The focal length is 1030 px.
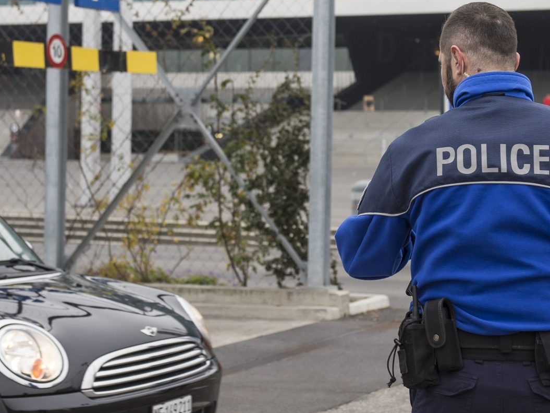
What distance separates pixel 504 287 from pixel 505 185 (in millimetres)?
262

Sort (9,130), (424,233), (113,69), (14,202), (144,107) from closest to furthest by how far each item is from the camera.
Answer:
(424,233)
(113,69)
(9,130)
(144,107)
(14,202)

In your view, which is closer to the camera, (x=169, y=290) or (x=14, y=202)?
(x=169, y=290)

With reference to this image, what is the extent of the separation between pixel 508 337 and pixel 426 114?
5110 centimetres

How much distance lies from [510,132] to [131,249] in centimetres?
835

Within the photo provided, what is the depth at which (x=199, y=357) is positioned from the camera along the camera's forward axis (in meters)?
4.95

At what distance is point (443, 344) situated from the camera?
2.62 meters

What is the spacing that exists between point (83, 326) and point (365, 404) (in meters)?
2.55

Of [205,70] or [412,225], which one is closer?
[412,225]

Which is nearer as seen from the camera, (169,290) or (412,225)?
(412,225)

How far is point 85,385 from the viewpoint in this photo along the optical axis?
171 inches

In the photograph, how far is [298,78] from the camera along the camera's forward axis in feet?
33.2

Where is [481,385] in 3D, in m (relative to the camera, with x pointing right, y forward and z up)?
(0.52, 2.59, -0.45)

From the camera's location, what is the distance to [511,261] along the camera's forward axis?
265 cm

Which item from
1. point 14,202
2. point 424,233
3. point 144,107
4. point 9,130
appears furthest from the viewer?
point 14,202

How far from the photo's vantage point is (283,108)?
10259mm

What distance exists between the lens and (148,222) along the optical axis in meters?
10.8

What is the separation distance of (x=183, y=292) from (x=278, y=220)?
1.18 m

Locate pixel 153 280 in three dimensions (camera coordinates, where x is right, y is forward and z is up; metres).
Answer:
(-1.27, 10.75, -0.77)

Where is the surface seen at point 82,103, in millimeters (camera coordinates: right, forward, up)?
(-2105, 11206, 1129)

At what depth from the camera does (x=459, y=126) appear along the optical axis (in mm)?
2722

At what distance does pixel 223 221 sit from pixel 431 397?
7.95 metres

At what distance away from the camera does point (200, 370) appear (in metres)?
4.92
